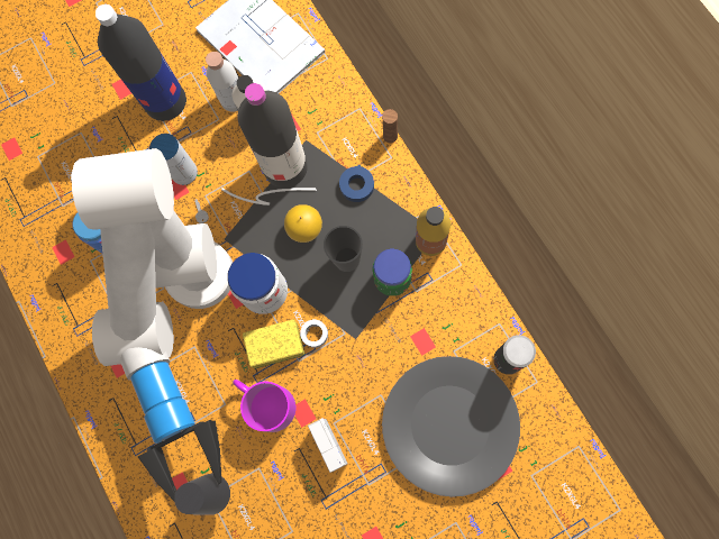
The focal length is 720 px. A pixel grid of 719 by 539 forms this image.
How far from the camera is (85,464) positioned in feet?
6.37

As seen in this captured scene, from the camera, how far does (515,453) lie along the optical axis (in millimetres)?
1250

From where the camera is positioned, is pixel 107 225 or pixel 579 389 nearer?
pixel 107 225

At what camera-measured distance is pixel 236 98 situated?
133.7 cm

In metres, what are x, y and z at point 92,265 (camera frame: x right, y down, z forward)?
(-0.515, -0.008, 1.394)

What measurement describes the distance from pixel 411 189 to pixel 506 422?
0.47 m

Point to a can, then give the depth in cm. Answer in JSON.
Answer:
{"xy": [515, 355], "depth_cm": 117.7}

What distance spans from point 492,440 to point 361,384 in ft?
0.83

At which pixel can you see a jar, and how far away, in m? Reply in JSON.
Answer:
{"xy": [392, 272], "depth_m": 1.261}

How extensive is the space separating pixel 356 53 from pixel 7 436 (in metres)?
1.48

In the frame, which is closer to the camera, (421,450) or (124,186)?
(124,186)

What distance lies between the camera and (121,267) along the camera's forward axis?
1070 mm

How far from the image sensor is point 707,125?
1068 mm

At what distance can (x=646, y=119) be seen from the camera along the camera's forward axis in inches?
47.59

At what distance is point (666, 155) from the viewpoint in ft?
3.97

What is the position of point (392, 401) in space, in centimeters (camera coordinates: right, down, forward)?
(5.9, 23.5, 128.5)

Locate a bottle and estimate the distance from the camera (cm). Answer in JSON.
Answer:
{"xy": [139, 64], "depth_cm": 125.6}

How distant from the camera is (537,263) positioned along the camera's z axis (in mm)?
2005

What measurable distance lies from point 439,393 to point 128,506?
59.0 cm

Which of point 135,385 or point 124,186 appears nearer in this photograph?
point 124,186
